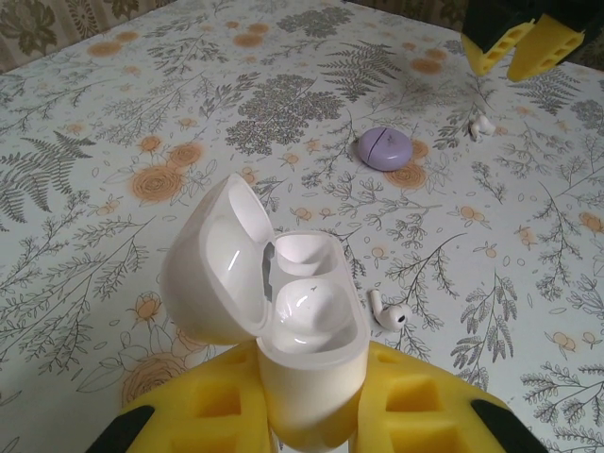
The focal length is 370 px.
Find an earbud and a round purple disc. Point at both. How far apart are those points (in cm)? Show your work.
Earbud: pixel (393, 316), depth ≈ 23.0 cm
Round purple disc: pixel (384, 148), depth ≈ 32.8 cm
Offset in the image plane ≈ 12.7 cm
Depth offset = 32.8 − 23.0 = 9.8 cm
Straight-line distance = √(offset in the image plane² + depth offset²) = √(12.7² + 9.8²) = 16.0 cm
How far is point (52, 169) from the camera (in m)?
0.32
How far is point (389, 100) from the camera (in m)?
0.42
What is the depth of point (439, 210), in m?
0.31
